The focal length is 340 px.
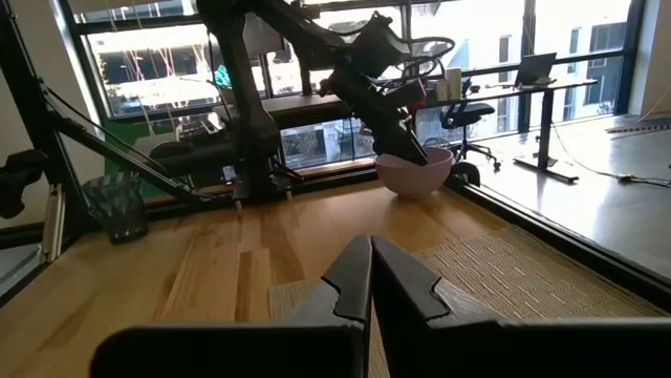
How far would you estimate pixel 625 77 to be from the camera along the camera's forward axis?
411.8 cm

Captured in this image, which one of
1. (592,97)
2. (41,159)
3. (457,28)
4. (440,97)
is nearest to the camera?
(41,159)

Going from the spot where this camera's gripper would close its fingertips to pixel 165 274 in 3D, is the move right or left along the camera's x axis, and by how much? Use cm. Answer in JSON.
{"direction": "left", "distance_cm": 26.7}

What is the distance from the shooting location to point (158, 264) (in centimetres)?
52.6

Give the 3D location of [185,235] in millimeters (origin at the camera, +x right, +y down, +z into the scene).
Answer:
(-283, 83, 619)

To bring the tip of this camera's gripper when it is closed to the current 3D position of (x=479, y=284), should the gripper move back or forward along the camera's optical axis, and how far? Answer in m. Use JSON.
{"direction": "forward", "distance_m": 0.284}

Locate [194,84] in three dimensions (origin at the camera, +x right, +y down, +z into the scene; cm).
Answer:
(-130.2, -93.7, 302.7)

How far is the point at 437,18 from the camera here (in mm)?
3409

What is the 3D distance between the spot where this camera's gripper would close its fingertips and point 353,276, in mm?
34

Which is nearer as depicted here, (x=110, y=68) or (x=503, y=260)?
(x=503, y=260)

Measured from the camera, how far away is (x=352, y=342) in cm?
3.5

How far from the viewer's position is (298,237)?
0.558m

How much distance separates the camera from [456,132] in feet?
11.695

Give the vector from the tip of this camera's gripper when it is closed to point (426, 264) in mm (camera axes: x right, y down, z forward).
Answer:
(101, 78, 337)

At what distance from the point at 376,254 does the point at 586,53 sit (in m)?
5.045

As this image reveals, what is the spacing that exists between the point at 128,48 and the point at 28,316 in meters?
3.064

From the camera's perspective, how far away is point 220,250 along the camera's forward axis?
0.548 metres

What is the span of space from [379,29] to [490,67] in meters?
3.657

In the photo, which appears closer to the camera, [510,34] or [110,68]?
[110,68]

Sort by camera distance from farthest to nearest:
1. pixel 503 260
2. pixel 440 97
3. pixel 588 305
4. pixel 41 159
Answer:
pixel 440 97
pixel 41 159
pixel 503 260
pixel 588 305

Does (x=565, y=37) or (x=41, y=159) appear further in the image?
(x=565, y=37)

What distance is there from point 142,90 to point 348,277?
344.6 centimetres

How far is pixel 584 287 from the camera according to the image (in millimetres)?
368

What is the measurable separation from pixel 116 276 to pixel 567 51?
15.706 feet

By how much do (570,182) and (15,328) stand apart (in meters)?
3.466

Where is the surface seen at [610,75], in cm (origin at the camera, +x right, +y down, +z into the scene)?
(324.7, -138.3, 407.5)

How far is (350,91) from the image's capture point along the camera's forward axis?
545mm
